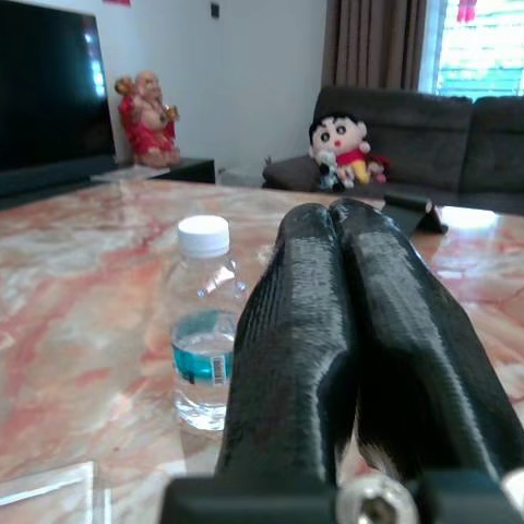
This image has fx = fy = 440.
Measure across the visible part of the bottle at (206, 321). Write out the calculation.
True span ≈ 13.9 cm
Edges: (206, 215), (206, 429)
Span in the image = 429 - 215 = 214 px
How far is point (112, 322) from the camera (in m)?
0.410
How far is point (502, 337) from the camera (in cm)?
38.7
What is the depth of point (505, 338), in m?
0.385
